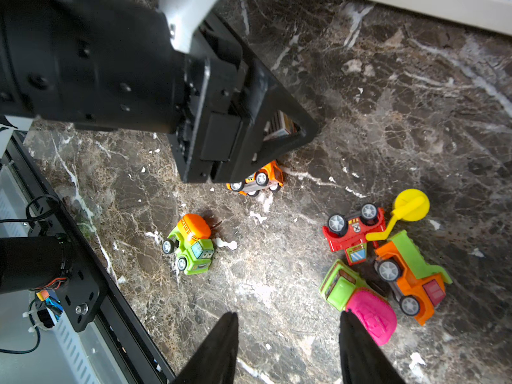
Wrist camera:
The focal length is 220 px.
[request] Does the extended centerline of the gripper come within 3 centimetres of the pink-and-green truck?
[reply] nope
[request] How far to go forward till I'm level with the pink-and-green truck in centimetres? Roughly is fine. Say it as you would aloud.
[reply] four centimetres
